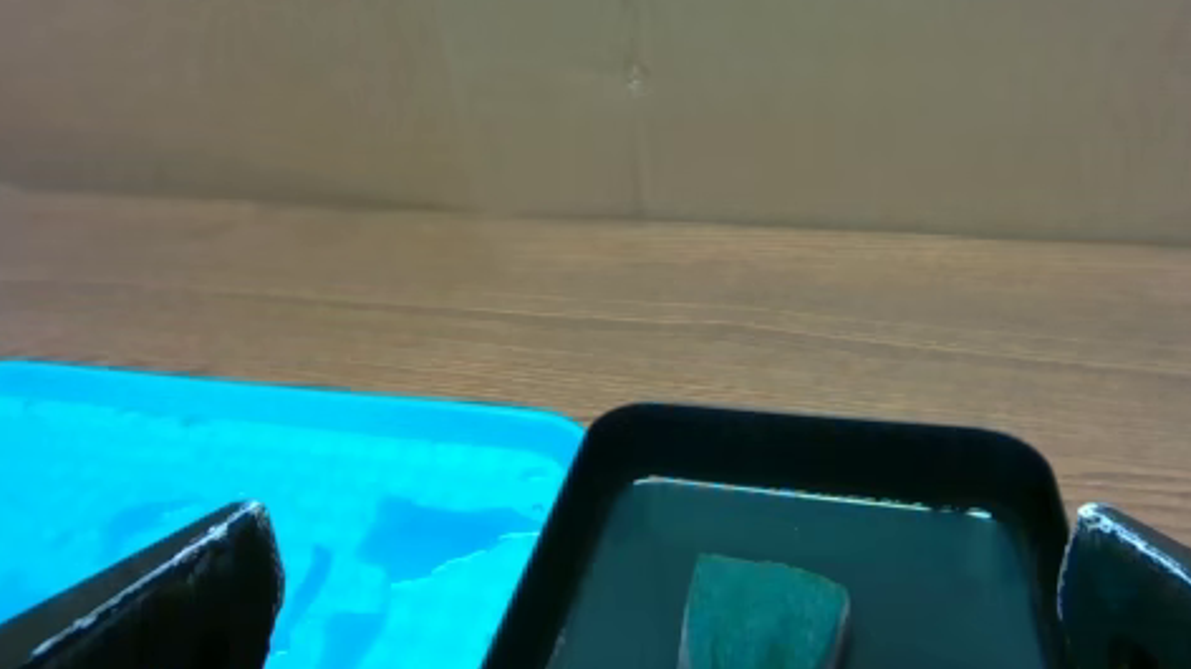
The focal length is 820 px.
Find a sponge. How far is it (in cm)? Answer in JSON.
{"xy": [765, 617], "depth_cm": 27.2}
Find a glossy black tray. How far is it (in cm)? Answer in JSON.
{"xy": [621, 478], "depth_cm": 36.6}
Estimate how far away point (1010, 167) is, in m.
0.58
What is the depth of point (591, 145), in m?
0.64
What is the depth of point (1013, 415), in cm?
41.0
